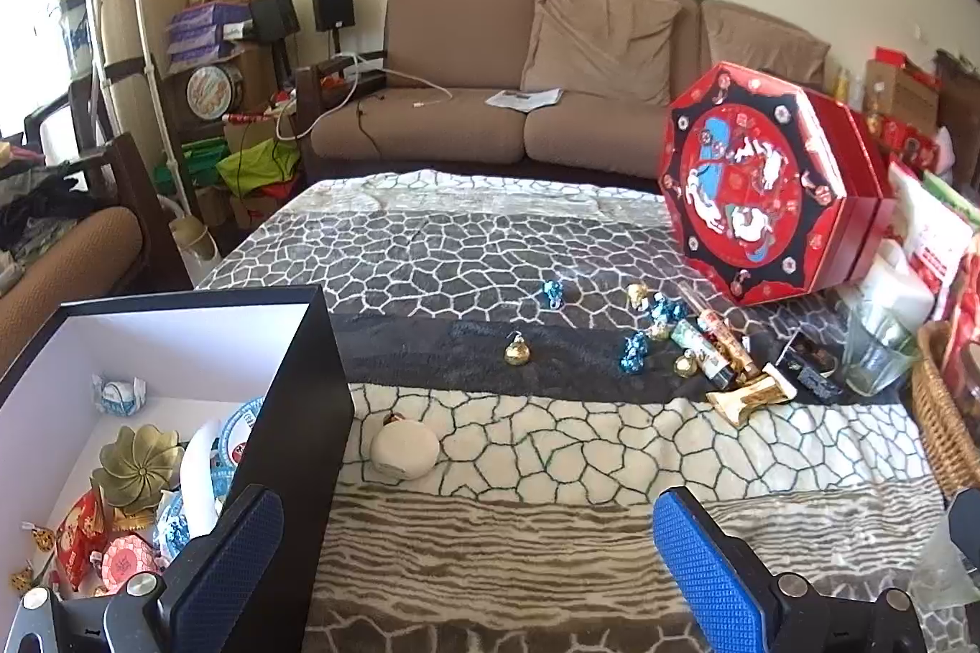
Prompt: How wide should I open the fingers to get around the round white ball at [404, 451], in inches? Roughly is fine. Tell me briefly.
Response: The round white ball at [404, 451] measures 2in across.

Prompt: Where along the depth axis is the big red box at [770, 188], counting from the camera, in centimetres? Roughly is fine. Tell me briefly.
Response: Seen from the camera, the big red box at [770, 188] lies at a depth of 33cm.

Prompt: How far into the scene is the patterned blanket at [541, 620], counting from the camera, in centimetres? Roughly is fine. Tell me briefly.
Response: The range from the camera to the patterned blanket at [541, 620] is 22cm.

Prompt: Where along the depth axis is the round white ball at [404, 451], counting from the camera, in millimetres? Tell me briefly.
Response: The estimated depth of the round white ball at [404, 451] from the camera is 297mm.

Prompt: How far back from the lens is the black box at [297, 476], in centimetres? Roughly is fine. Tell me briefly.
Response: Looking through the camera, the black box at [297, 476] is about 22cm away.

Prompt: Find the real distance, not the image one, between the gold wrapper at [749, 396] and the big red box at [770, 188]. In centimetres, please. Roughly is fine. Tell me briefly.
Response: Between the gold wrapper at [749, 396] and the big red box at [770, 188], the distance is 21cm.

